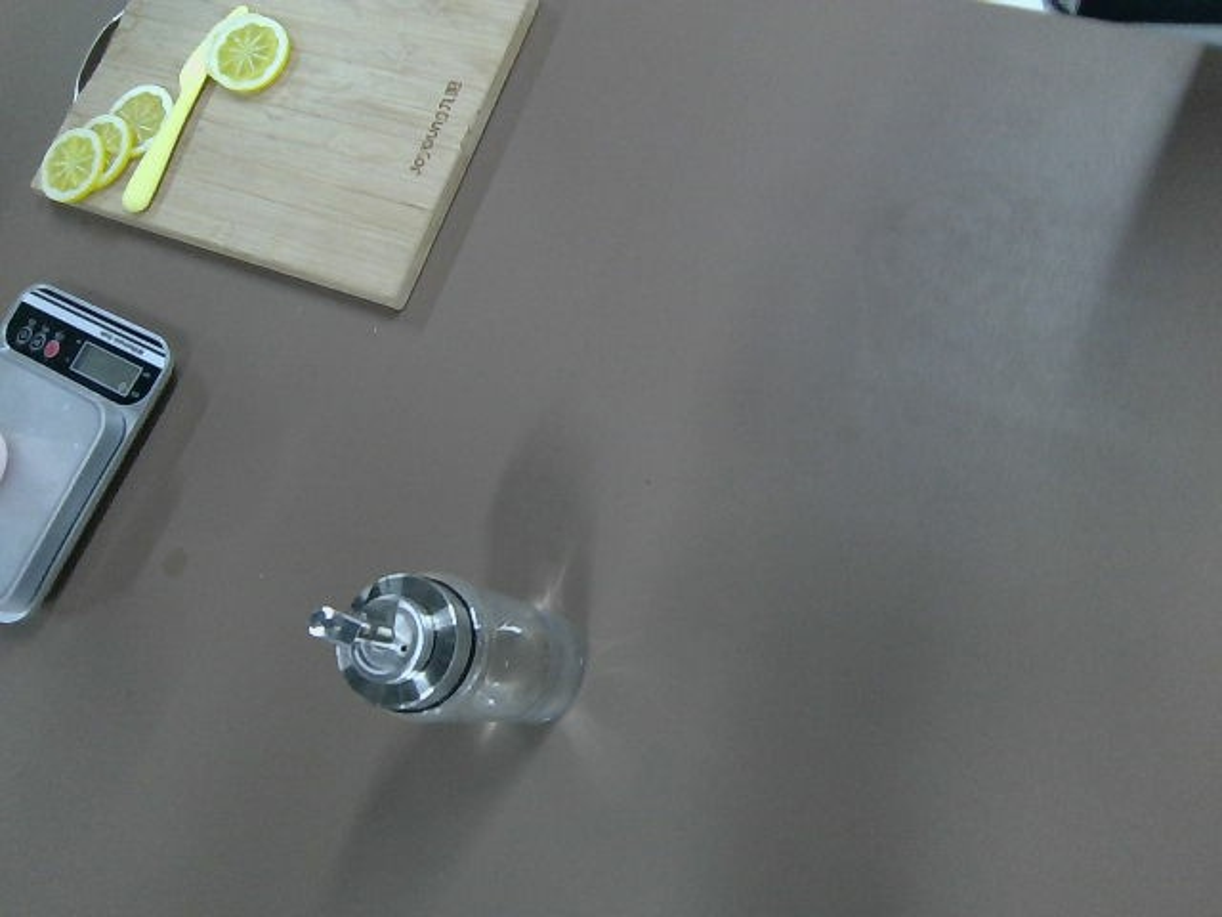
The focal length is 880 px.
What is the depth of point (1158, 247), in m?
0.469
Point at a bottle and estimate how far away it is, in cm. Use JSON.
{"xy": [459, 660], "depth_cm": 33.9}
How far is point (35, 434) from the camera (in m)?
0.565
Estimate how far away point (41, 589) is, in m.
0.559
